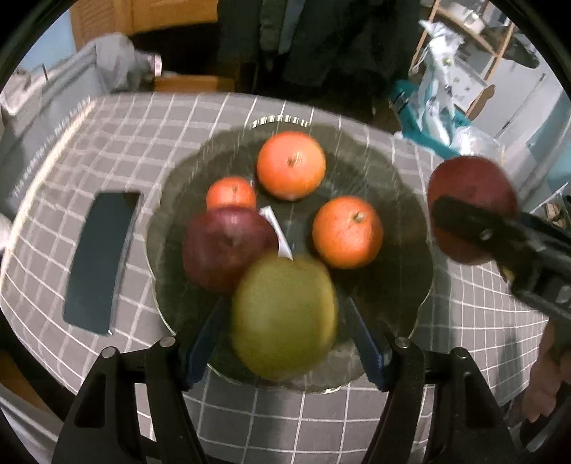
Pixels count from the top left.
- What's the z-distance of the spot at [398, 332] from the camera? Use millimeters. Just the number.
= 140
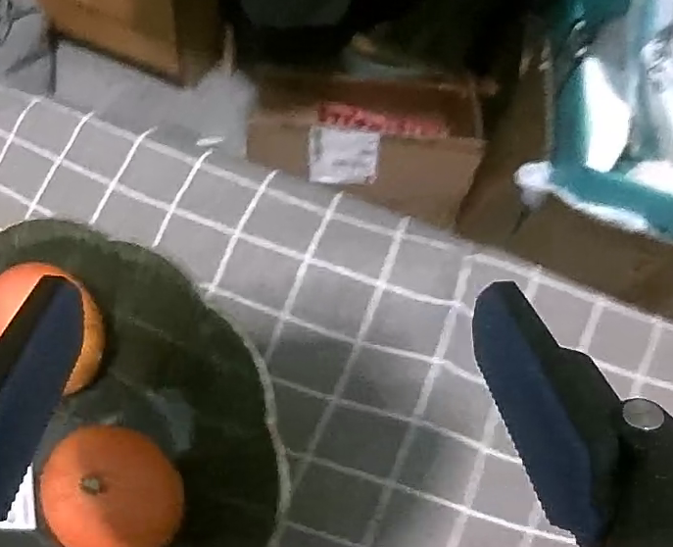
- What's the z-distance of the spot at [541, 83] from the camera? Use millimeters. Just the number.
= 511
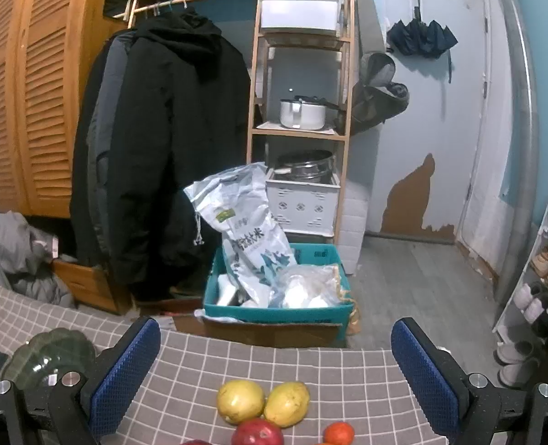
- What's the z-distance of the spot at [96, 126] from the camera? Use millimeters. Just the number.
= 609
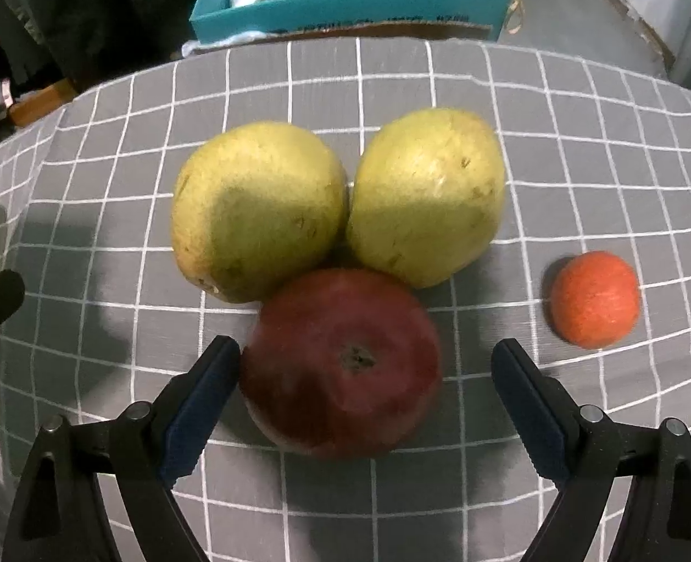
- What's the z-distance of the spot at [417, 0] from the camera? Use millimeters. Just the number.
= 245
